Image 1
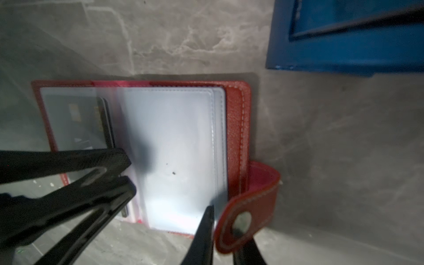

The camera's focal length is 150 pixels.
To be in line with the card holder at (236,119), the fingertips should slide 9 mm right.
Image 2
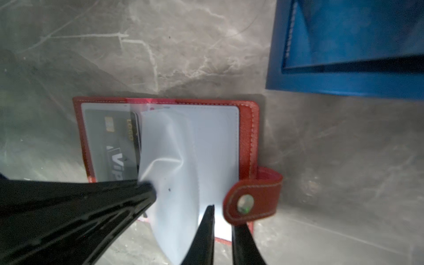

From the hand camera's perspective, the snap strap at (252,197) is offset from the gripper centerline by 23 mm up.
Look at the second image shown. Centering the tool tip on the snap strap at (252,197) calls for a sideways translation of 17 mm right.
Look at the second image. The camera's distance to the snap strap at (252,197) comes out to 76 mm.
